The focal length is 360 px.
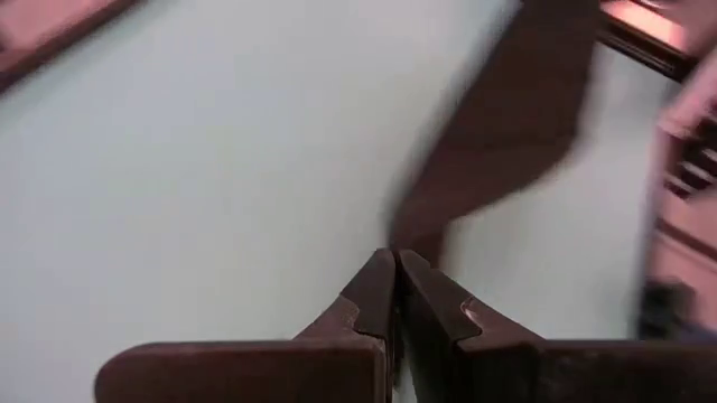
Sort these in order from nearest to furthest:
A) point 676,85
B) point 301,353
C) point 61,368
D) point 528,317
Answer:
point 301,353 < point 61,368 < point 528,317 < point 676,85

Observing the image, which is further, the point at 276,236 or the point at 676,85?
the point at 676,85

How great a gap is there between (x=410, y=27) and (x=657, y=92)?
0.48m

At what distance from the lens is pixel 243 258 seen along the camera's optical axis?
37.1 cm

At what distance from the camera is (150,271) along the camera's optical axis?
345mm

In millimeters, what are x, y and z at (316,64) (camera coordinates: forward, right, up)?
(497, -62, 192)

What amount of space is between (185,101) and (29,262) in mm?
223

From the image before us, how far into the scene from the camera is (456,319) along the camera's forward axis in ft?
0.21

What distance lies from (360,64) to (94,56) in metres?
0.33

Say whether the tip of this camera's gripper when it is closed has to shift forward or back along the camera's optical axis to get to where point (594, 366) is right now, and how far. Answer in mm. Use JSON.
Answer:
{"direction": "back", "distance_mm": 74}

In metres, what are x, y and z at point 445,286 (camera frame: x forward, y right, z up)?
(0.080, 0.018, -0.018)

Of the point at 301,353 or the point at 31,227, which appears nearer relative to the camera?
the point at 301,353

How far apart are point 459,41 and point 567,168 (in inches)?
10.23

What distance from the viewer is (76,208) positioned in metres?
0.35

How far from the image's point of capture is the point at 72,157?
0.37 m

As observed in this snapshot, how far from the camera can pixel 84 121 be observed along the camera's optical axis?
1.284 feet

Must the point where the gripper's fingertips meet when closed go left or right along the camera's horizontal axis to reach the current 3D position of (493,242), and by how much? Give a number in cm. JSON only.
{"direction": "right", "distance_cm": 15.2}

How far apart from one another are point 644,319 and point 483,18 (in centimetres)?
51.7

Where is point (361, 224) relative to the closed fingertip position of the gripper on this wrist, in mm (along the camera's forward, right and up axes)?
(306, -11, -4)

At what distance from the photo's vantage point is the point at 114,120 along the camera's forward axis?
400mm

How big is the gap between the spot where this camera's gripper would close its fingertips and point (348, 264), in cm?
28.9

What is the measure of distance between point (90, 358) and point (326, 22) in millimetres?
493

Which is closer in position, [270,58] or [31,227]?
[31,227]

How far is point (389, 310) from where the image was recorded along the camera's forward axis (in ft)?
0.23

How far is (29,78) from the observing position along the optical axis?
396mm

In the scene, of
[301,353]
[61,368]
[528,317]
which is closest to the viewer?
[301,353]

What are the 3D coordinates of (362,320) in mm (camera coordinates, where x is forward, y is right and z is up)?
(65, 0, -21)
